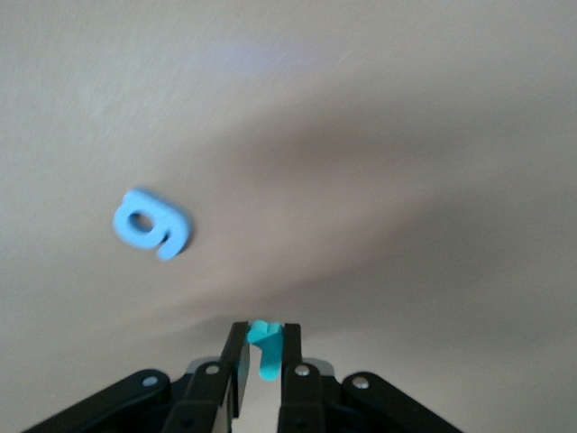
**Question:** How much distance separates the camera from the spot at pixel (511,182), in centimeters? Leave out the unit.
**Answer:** 16.7

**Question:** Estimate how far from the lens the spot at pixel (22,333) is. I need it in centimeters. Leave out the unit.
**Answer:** 17.8

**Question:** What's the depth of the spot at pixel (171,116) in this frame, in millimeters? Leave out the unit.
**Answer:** 152

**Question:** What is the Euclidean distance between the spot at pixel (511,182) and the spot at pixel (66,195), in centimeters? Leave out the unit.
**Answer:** 21.0

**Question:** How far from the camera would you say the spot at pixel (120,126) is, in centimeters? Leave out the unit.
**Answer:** 15.2

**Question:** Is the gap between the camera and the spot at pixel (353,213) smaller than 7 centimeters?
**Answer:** No

